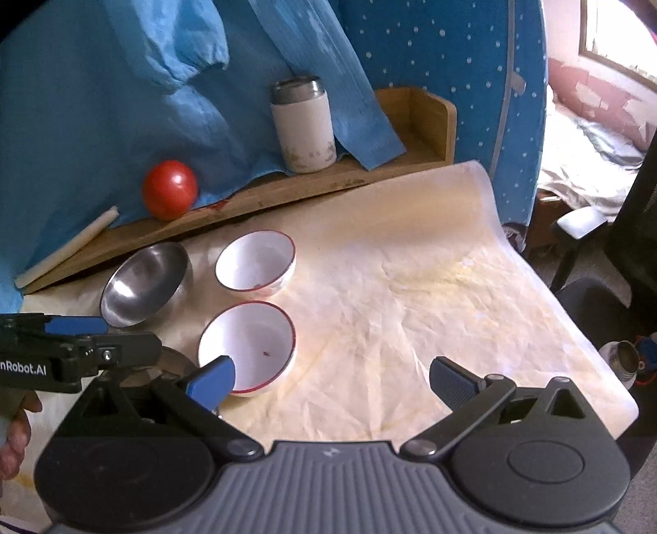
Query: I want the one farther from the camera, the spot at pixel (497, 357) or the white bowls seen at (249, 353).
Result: white bowls seen at (249, 353)
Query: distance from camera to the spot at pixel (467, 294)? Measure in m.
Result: 0.278
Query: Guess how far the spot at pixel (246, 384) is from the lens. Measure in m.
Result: 0.247
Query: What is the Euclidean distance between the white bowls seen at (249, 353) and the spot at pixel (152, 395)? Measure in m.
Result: 0.196
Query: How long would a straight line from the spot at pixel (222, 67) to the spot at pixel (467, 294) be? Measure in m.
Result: 0.327
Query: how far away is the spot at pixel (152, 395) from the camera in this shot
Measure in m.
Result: 0.073
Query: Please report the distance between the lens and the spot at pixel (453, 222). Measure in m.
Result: 0.323
